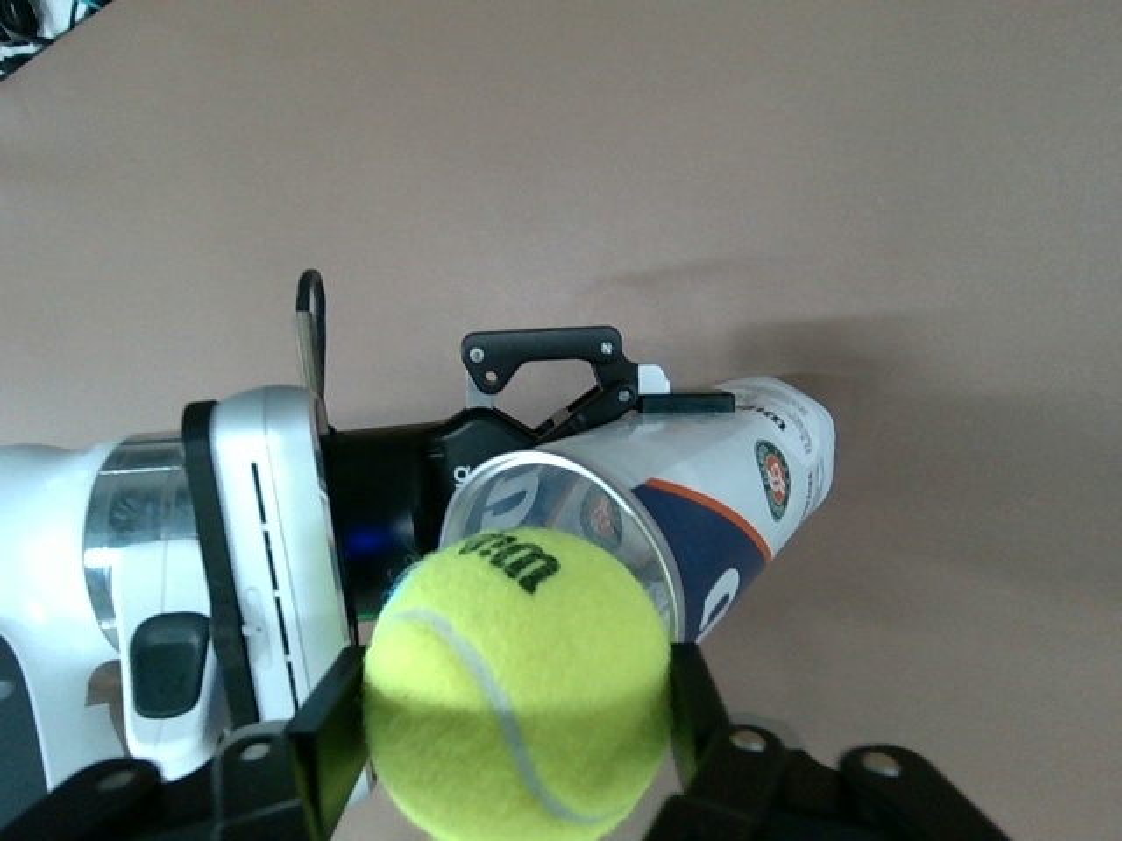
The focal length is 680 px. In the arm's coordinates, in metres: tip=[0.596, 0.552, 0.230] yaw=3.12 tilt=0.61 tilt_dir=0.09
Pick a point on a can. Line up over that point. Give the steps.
Can: at (695, 498)
Where the gripper would land: (520, 670)
Gap right in the picture ≈ 0.019 m
Gap up in the picture ≈ 0.031 m
Picture right, in the arm's axes = (cos(yaw), sin(yaw)) = (cos(3.12), sin(3.12)) = (-1.000, 0.022)
Picture up, in the arm's axes = (-sin(yaw), cos(yaw)) = (-0.022, -1.000)
Move = gap right × picture right + gap up × picture up = 0.019 × (-1.000, 0.022) + 0.031 × (-0.022, -1.000) = (-0.020, -0.031) m
Goal = tip + move = (0.596, 0.552) + (-0.020, -0.031) = (0.576, 0.521) m
Distance to move = √((-0.020)² + (-0.031)²) = 0.037 m
Already lined up (within 0.02 m)? 0.037 ≥ 0.02, so no
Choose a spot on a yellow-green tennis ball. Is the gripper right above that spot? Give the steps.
Yellow-green tennis ball: at (516, 687)
Where the gripper would land: (520, 670)
Gap right in the picture ≈ 0.027 m
Gap up in the picture ≈ 0.022 m, ignoring height (the point only appears below the landing spot because of the viewpoint)
Picture right, in the arm's axes = (cos(yaw), sin(yaw)) = (cos(3.12), sin(3.12)) = (-1.000, 0.022)
Picture up, in the arm's axes = (-sin(yaw), cos(yaw)) = (-0.022, -1.000)
Move = gap right × picture right + gap up × picture up = 0.027 × (-1.000, 0.022) + 0.022 × (-0.022, -1.000) = (-0.027, -0.021) m
Goal = tip + move = (0.596, 0.552) + (-0.027, -0.021) = (0.569, 0.531) m
Distance to move = √((-0.027)² + (-0.021)²) = 0.034 m
Lined up (within 0.02 m)? 0.034 ≥ 0.02, so no
